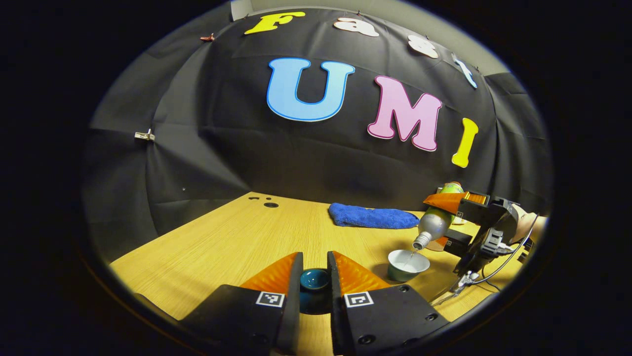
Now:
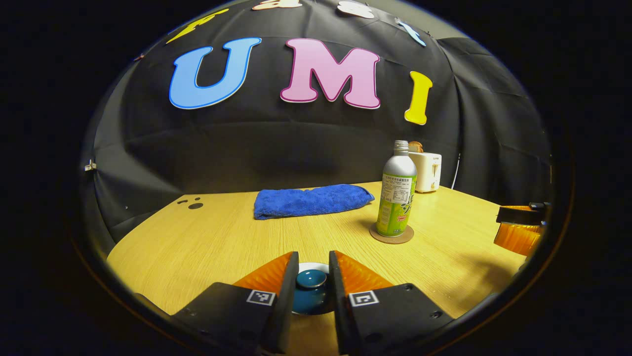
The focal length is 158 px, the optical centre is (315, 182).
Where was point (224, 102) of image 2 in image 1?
[322, 122]
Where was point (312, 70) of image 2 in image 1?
[393, 111]
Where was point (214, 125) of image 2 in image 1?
[307, 140]
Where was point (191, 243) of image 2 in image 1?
[287, 236]
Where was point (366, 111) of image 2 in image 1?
[425, 152]
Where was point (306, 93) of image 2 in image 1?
[386, 131]
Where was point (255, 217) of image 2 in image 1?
[335, 223]
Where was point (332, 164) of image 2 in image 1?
[392, 191]
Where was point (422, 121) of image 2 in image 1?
[464, 165]
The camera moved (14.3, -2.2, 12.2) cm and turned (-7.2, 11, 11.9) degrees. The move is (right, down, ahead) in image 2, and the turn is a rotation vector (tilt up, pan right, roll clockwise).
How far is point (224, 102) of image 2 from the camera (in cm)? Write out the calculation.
Match in image 1: (322, 122)
Lens distortion: too large to triangulate
Estimated depth ≈ 37.0 cm
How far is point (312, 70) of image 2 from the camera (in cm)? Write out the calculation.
Match in image 1: (393, 111)
Lens distortion: too large to triangulate
Estimated depth ≈ 38.9 cm
